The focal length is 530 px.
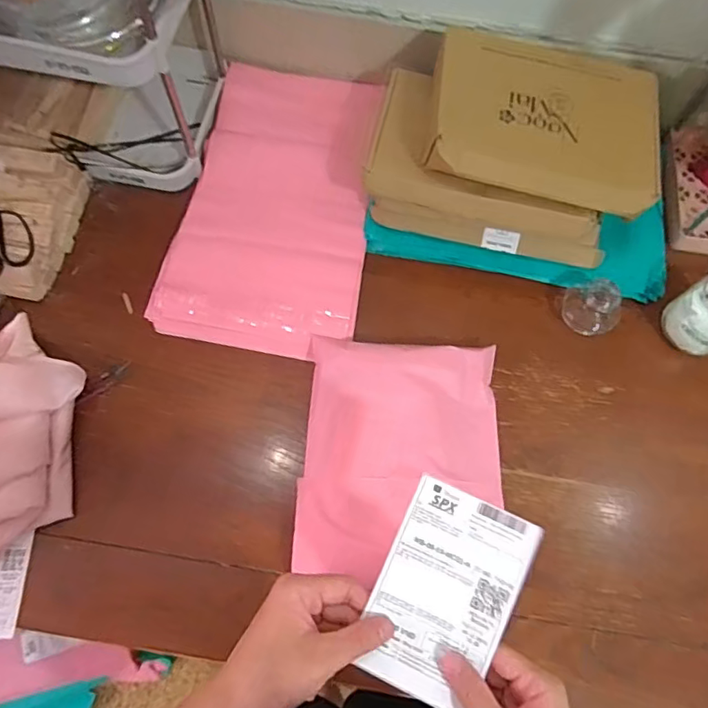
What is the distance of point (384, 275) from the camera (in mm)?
781

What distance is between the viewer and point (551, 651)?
0.594m

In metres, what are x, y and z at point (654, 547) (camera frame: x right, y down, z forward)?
(0.364, 0.235, 0.638)

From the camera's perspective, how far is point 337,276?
74.1 cm

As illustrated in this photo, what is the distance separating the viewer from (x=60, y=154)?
74.8 centimetres

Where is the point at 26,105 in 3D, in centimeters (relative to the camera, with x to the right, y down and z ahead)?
(-48.3, -36.6, 77.6)

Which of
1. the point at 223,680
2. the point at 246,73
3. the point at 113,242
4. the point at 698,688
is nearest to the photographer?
the point at 223,680

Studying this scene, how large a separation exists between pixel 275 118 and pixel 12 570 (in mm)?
710

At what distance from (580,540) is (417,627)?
323mm

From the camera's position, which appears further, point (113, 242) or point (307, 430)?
point (113, 242)

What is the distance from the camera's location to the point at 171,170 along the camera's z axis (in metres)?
0.790

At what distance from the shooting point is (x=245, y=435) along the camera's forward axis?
65.9 centimetres

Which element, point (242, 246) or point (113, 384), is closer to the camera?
point (113, 384)

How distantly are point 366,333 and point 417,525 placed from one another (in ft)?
1.164

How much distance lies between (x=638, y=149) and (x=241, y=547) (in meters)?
0.706

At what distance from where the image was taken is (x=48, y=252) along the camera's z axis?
71.6 centimetres

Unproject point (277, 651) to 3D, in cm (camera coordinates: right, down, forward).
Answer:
(-5.4, 21.0, 37.1)

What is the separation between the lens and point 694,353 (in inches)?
28.18

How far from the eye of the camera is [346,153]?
80.7cm

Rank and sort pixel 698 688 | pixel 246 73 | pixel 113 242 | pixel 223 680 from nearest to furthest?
pixel 223 680 < pixel 698 688 < pixel 113 242 < pixel 246 73

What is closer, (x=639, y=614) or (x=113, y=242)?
(x=639, y=614)

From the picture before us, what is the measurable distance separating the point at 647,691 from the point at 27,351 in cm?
81.4

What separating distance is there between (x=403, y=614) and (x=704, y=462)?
502 millimetres
